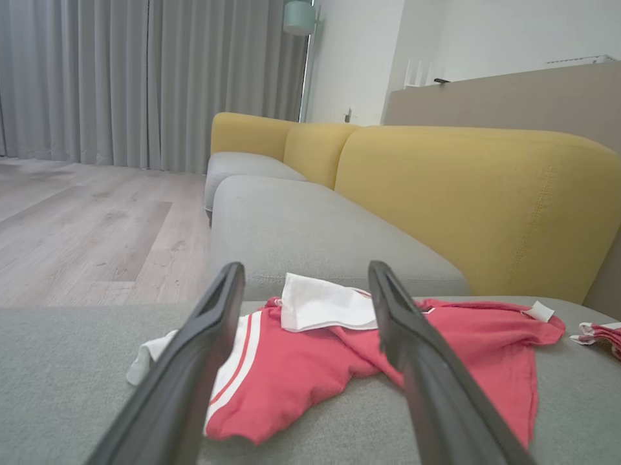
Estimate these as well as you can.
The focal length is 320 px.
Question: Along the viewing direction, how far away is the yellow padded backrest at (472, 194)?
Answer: 0.804 m

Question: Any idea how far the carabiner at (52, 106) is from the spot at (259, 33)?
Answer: I can't answer that: there isn't a carabiner in the photo.

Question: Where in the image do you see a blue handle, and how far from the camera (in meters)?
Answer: No blue handle in view, so I can't say.

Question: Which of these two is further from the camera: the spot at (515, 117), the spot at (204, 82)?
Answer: the spot at (204, 82)

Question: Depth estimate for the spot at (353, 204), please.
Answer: 1.202 m

